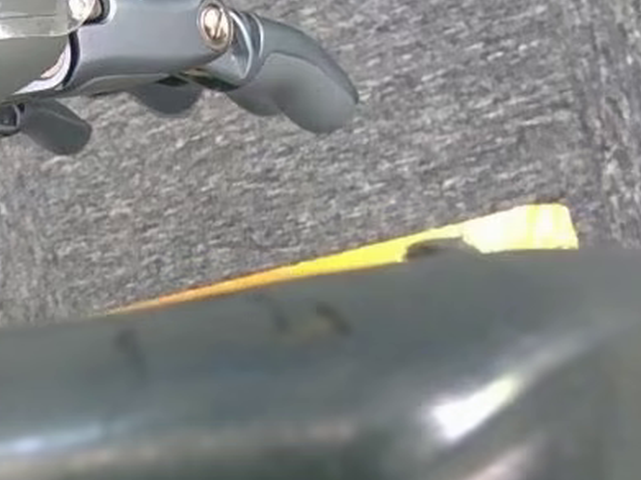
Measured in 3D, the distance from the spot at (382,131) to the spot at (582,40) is 14.4 centimeters.
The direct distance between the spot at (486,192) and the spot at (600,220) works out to 7.6 centimeters.
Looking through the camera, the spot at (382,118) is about 55.3 centimeters away.
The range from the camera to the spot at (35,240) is 59.1 centimeters.
